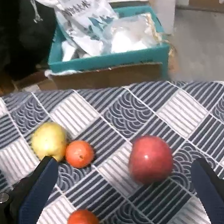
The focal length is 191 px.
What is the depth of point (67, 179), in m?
0.296
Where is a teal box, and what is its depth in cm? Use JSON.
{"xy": [107, 58], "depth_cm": 50.2}
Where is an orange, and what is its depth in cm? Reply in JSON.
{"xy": [80, 154], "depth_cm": 28.2}
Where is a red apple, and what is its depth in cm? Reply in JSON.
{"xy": [150, 159], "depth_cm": 24.1}
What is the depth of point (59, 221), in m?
0.250
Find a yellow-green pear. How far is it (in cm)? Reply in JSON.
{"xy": [49, 140], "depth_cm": 27.4}
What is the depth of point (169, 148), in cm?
25.4
